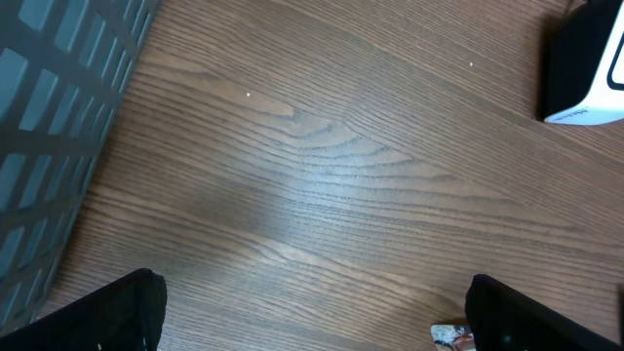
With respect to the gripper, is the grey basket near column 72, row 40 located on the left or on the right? left
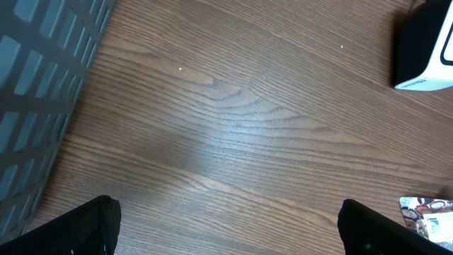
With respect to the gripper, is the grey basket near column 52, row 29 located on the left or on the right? left
